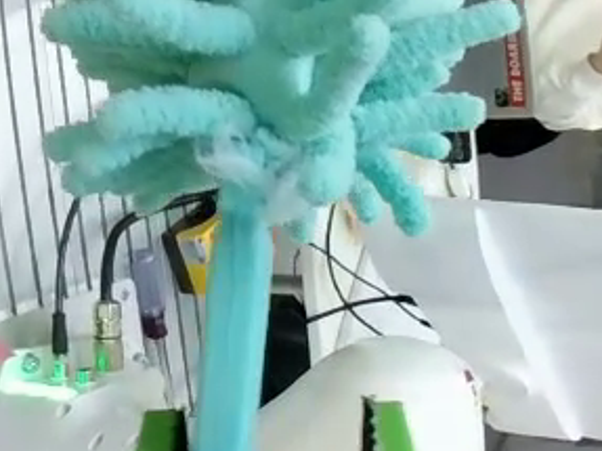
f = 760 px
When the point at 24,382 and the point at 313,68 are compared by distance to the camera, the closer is the point at 313,68.
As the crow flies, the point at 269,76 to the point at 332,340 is 29.4 inches.
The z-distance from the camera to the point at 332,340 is 33.0 inches.
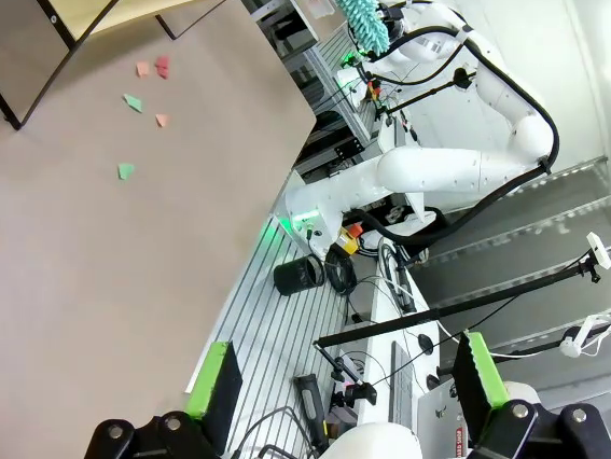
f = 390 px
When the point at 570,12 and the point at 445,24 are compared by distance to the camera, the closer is the point at 445,24.
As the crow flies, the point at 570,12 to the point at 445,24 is 115.3 inches.
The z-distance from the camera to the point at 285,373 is 34.0 inches.
